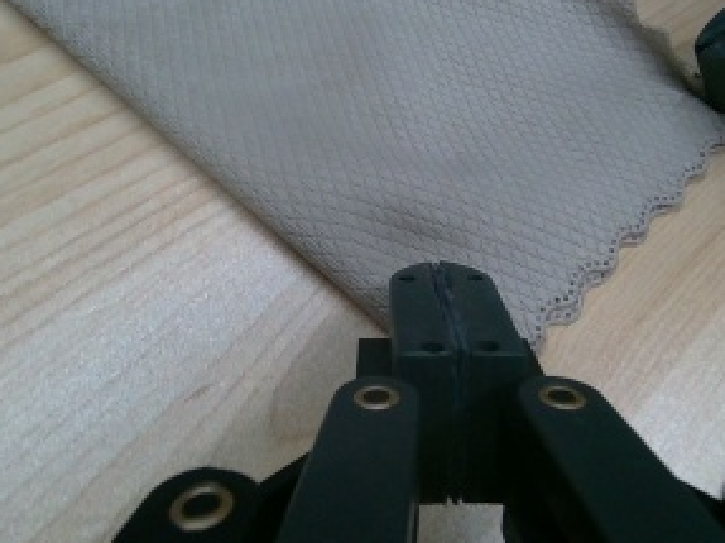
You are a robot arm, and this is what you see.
1. Check whether the distance from the camera to the cloth at (415, 114) is below 20 cm. Return a boolean.
True
2. distance from camera to point (188, 114), in cm? Leave out the unit.
13.1
3. What's the camera's distance to point (94, 329), in cm? Leave out the unit.
10.9
